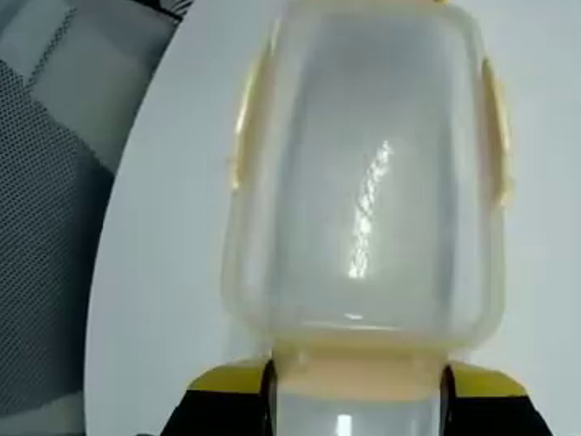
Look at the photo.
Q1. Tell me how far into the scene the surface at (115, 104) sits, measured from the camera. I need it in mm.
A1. 284 millimetres

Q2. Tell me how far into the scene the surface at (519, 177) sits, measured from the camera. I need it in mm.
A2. 199 millimetres

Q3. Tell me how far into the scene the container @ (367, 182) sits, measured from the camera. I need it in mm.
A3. 184 millimetres

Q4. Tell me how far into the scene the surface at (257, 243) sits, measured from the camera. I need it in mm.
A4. 187 millimetres

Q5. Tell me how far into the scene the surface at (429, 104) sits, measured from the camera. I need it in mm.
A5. 190 millimetres

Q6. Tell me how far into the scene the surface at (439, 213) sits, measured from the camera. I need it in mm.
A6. 174 millimetres

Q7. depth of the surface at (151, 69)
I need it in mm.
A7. 299 millimetres

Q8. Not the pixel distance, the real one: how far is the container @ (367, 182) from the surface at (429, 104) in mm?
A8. 65 millimetres

